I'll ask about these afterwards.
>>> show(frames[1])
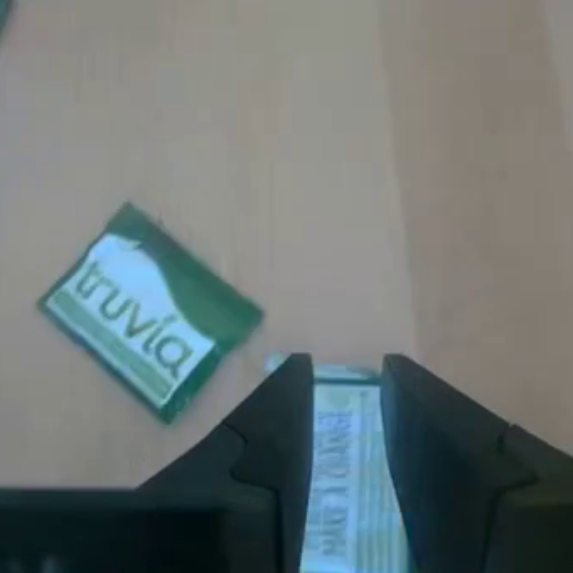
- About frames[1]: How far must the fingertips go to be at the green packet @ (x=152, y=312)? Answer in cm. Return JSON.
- {"value_cm": 6.5}
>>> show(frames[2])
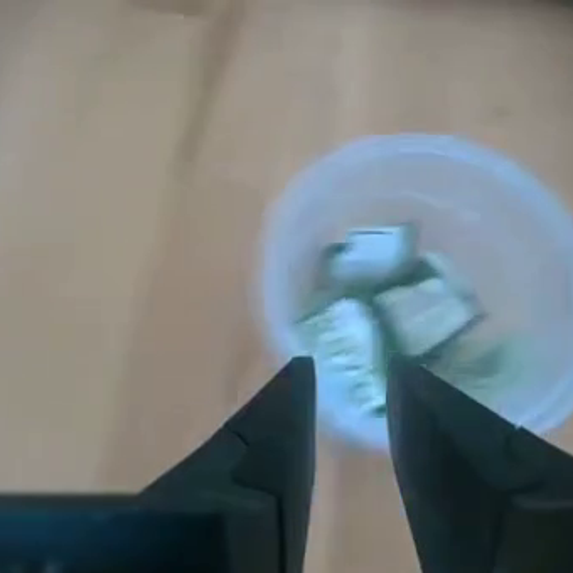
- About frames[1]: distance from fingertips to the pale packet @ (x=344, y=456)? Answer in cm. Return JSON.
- {"value_cm": 3.5}
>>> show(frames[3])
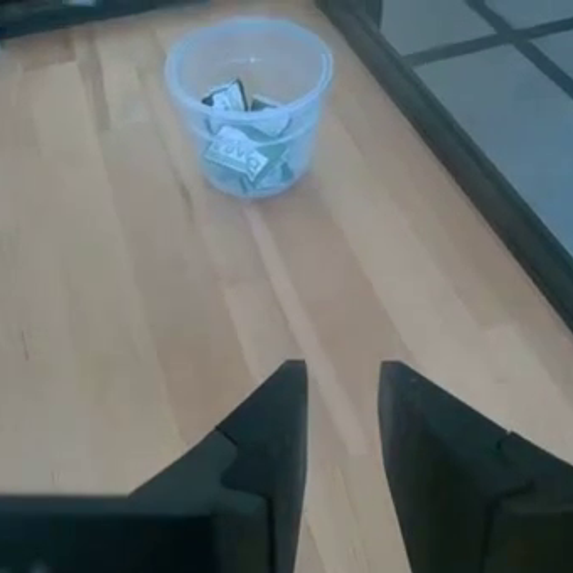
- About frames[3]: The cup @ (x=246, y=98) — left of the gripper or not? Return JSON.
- {"value": true}
